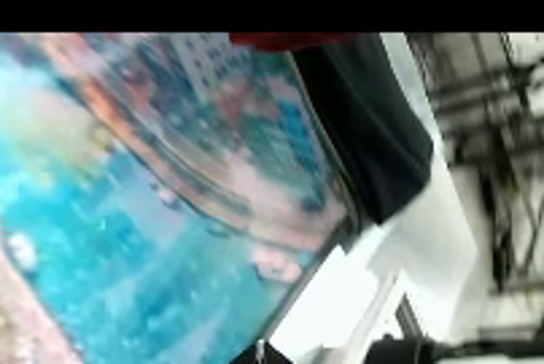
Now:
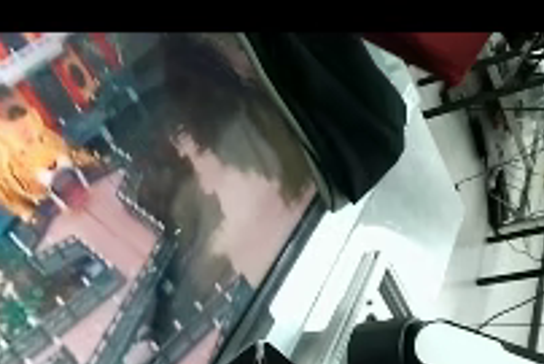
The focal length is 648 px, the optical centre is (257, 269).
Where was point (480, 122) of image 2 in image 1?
[490, 181]
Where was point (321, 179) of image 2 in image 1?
[351, 200]
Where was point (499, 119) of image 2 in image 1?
[509, 181]
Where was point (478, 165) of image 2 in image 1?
[486, 221]
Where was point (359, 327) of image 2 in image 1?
[377, 342]
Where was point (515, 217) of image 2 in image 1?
[519, 275]
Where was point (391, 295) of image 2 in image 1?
[407, 322]
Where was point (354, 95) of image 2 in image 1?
[387, 128]
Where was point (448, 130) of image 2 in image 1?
[461, 183]
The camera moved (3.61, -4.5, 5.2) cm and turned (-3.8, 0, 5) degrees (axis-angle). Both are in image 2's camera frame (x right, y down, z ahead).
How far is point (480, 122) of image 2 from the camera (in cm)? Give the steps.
Match in image 1: (490, 181)
Lens distortion: small
Without the rotation = (490, 181) rotated by (3.8, 0, -5) degrees = (482, 116)
Disparity in y = 116 - 122 = -6 px, too small to triangulate
Estimated depth ≈ 348.3 cm
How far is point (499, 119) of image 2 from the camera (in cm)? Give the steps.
Match in image 1: (509, 181)
Lens distortion: small
Without the rotation = (509, 181) rotated by (3.8, 0, -5) degrees = (502, 115)
Disparity in y = 115 - 119 = -4 px, too small to triangulate
Estimated depth ≈ 370.6 cm
